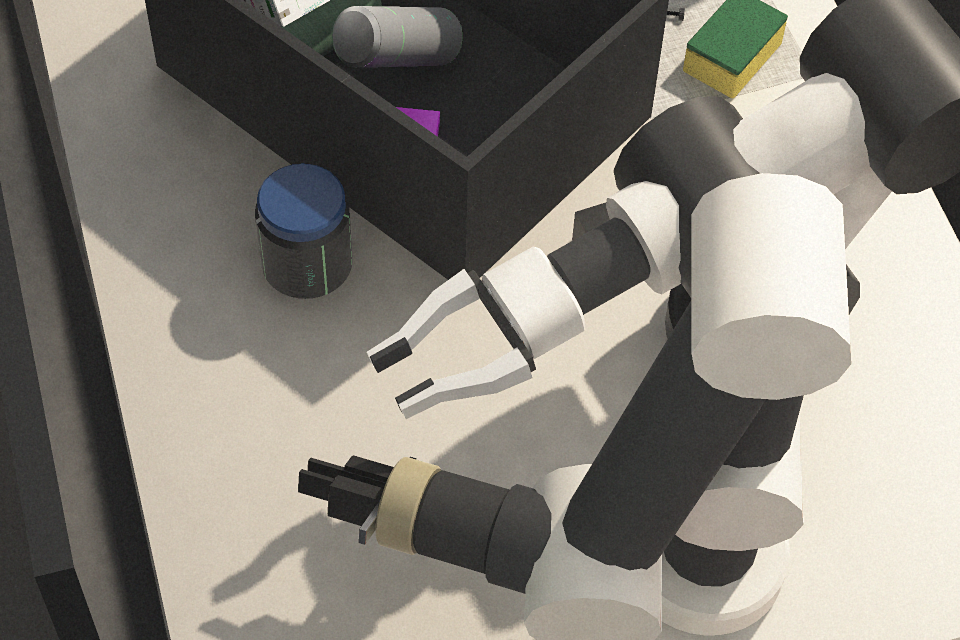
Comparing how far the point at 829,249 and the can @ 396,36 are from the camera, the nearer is the point at 829,249.
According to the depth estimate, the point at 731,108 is 1.45 m from the camera.
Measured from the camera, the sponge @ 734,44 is 1.75 m away.
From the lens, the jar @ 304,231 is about 1.56 m away.
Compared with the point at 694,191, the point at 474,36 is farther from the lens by 0.40 m.
